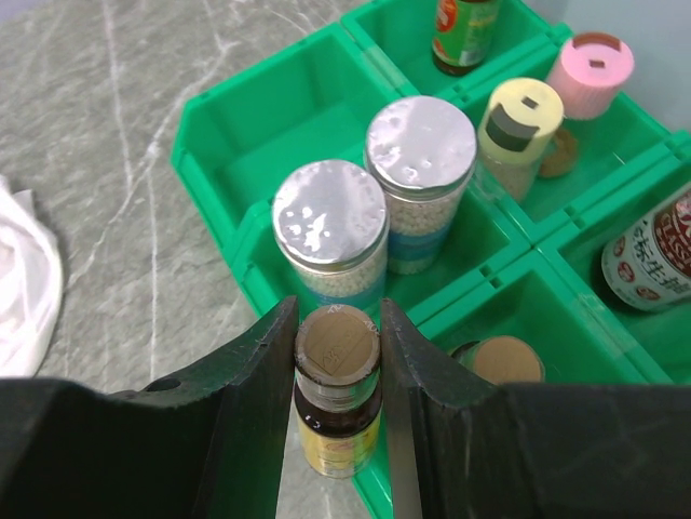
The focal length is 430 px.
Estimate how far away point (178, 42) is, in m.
0.46
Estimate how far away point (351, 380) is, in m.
0.13
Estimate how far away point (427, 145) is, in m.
0.22
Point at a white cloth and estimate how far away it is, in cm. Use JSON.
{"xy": [29, 258], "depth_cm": 36.6}
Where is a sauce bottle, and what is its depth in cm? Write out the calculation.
Pixel: (464, 31)
Opposite edges: (435, 32), (491, 39)
Size in the image = √((491 - 435)² + (39 - 32)²) = 56 px
Actual size ≈ 5.0 cm
Distance = focal length × actual size / size in the image = 430 × 5.0 / 56 = 38.4 cm
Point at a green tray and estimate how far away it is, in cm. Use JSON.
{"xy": [653, 340], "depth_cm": 31.4}
